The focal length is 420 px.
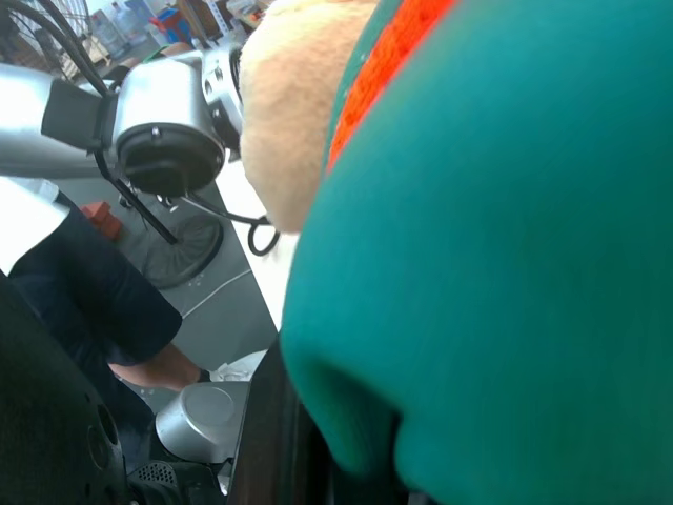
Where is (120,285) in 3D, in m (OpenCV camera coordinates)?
(-0.434, 0.069, 0.852)

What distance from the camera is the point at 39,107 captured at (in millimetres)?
255

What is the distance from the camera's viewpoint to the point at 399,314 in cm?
5.1

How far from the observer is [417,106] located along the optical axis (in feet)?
0.16

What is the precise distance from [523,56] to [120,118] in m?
0.24

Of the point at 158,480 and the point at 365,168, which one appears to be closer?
the point at 365,168

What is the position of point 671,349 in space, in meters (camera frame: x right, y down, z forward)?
(0.040, 0.011, 0.048)

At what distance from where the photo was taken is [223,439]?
1.319 feet

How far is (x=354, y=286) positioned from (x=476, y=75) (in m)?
0.03

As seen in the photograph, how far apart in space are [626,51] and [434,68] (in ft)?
0.06

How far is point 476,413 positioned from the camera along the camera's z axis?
0.174 feet

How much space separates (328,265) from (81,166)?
0.28 meters

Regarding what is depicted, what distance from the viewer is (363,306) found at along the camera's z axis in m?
0.05

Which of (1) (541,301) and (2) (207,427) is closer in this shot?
(1) (541,301)

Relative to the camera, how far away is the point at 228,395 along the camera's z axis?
44.2 centimetres

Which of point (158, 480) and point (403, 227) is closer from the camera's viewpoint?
point (403, 227)

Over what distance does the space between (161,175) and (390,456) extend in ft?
0.74

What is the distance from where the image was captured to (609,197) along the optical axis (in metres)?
0.05

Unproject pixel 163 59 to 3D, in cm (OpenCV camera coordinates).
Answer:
(-9.9, -11.4, 24.2)

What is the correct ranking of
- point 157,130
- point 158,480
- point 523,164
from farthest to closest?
point 158,480 → point 157,130 → point 523,164

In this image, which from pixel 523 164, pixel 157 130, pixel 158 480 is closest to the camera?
pixel 523 164

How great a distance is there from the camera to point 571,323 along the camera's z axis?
49 mm
